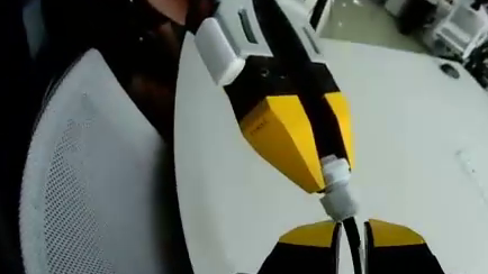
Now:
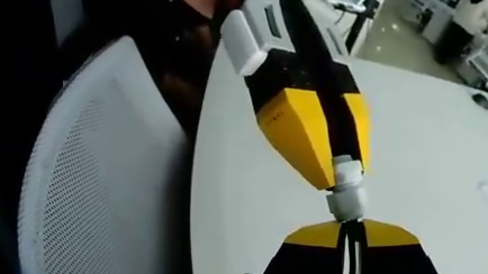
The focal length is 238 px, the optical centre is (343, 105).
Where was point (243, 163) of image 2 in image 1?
[224, 161]
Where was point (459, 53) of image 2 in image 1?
[422, 23]
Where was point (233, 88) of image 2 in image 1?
[203, 84]
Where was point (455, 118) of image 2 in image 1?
[425, 90]
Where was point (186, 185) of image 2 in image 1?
[172, 193]
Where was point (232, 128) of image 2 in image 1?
[208, 127]
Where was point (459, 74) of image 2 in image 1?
[424, 44]
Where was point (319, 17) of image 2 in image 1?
[294, 16]
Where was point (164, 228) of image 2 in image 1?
[161, 241]
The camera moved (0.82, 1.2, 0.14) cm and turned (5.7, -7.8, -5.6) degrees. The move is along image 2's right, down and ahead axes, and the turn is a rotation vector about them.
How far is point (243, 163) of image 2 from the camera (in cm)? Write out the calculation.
In image 1: (224, 161)
Lens distortion: too large to triangulate
Depth by eye ≈ 31.0 cm
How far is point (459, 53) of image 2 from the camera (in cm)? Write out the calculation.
In image 1: (422, 23)
Lens distortion: too large to triangulate
Depth by eye ≈ 330.6 cm
